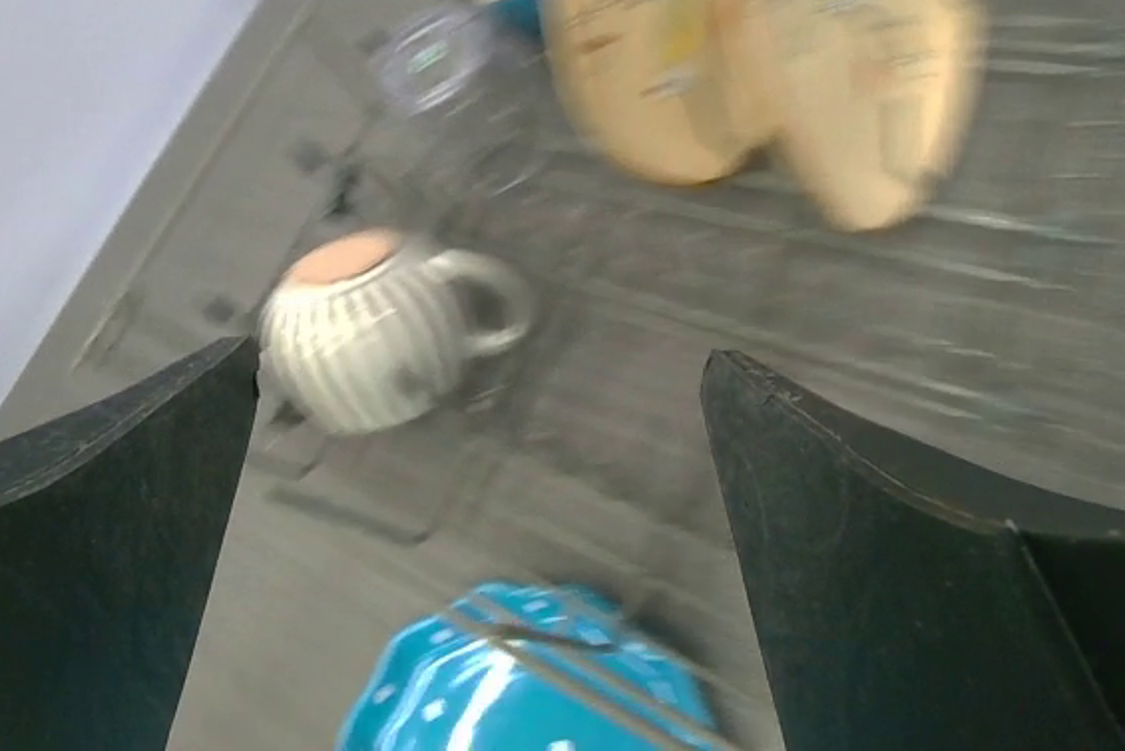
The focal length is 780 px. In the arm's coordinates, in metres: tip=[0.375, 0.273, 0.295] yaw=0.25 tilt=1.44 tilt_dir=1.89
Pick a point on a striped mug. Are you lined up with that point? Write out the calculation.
Striped mug: pixel (371, 337)
Spot straight below the gripper: (722, 591)
Offset right in the picture ≈ -0.123 m
Offset up in the picture ≈ 0.097 m
Picture right, in the arm's axes = (cos(yaw), sin(yaw)) = (cos(0.25), sin(0.25)) = (0.969, 0.247)
Picture up, in the arm's axes = (-sin(yaw), cos(yaw)) = (-0.247, 0.969)
Move = offset right × picture right + offset up × picture up = -0.123 × (0.969, 0.247) + 0.097 × (-0.247, 0.969) = (-0.143, 0.064) m
Goal = tip + move = (0.375, 0.273) + (-0.143, 0.064) = (0.232, 0.337) m
Length of the move = √((-0.143)² + 0.064²) = 0.157 m
Lined up (within 0.02 m)? 0.157 ≥ 0.02, so no
